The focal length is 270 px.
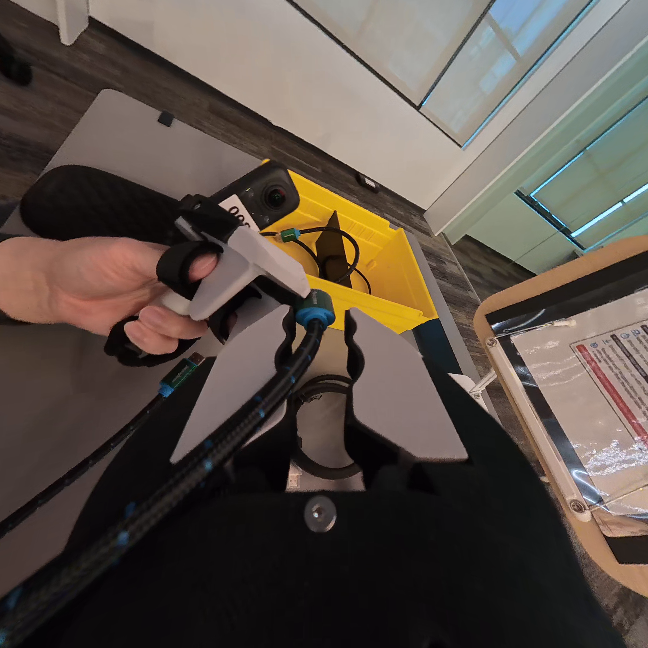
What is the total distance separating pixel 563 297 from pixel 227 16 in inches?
107.67

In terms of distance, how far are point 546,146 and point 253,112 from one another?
2852mm

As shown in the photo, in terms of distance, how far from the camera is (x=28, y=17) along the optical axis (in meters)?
1.52

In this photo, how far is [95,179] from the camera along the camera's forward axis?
1.075 feet

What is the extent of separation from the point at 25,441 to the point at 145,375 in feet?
0.29

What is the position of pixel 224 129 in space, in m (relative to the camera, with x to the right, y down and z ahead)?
(-0.730, -1.423, 1.991)

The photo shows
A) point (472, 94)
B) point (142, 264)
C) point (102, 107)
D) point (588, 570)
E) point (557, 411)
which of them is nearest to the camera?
point (142, 264)

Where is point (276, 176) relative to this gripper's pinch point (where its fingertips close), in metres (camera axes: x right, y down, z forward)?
(-0.039, -0.118, 0.085)

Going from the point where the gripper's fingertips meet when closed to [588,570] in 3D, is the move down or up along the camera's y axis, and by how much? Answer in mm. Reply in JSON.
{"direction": "down", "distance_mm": 1398}

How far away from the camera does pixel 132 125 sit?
435 millimetres

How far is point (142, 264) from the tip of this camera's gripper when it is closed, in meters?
0.11

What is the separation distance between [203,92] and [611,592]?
166.53 inches

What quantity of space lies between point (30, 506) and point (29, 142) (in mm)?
1670

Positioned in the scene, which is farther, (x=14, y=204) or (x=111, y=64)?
(x=111, y=64)

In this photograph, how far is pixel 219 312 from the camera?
0.605 ft

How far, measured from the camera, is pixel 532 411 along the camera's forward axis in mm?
337

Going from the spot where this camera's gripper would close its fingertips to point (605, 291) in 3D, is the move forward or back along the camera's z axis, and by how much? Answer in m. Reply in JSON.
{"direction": "forward", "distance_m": 0.188}

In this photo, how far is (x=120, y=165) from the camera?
0.38m

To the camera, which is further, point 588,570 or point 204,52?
point 204,52

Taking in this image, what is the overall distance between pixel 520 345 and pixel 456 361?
0.21m

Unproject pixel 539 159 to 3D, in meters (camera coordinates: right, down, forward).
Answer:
(2.178, -1.669, 2.752)

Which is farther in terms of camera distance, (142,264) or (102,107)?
(102,107)

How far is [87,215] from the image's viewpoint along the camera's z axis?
0.30 m

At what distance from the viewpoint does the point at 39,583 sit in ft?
0.15

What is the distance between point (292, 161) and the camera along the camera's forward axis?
2.31 meters

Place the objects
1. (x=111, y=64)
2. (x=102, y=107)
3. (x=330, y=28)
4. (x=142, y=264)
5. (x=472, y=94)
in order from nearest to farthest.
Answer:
(x=142, y=264) → (x=102, y=107) → (x=111, y=64) → (x=330, y=28) → (x=472, y=94)

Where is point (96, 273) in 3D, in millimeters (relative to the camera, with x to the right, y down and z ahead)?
(-132, -29, 158)
